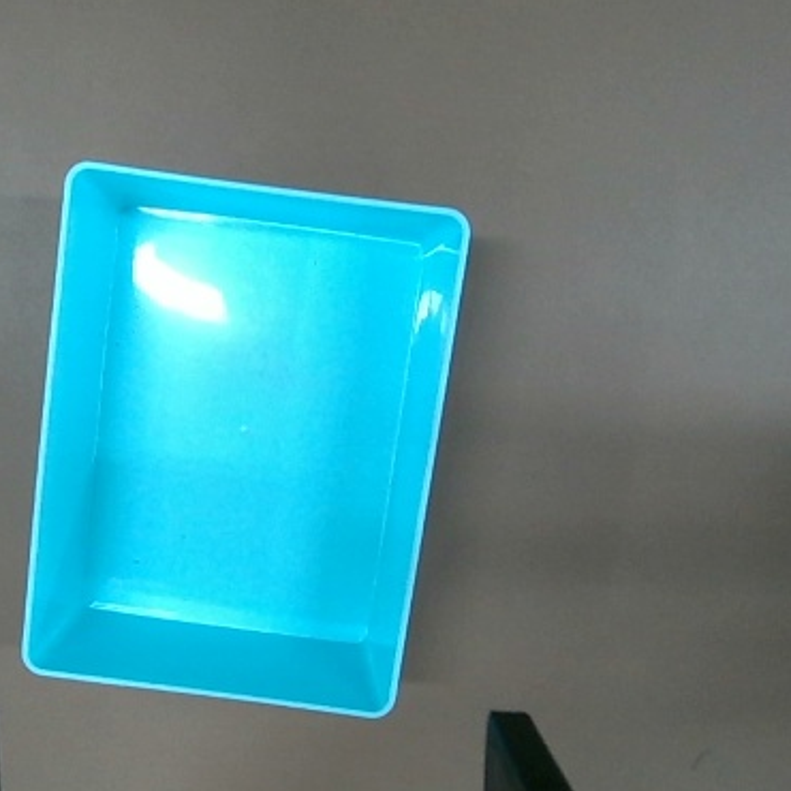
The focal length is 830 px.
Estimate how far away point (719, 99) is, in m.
0.57
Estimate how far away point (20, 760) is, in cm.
64.3
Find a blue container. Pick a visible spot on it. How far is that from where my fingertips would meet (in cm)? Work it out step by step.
Where the fingertips would meet: at (241, 758), depth ≈ 16.4 cm
Blue container: at (246, 439), depth ≈ 60.5 cm
Forward = object depth - fingertip depth = 60.5 - 16.4 = 44.1 cm
Right of the fingertips ≈ -2.3 cm
Down from the fingertips ≈ -6.7 cm
Total distance = √(forward² + right² + down²) = √(44.1² + (-2.3)² + (-6.7)²) = 44.7 cm
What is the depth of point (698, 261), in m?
0.59
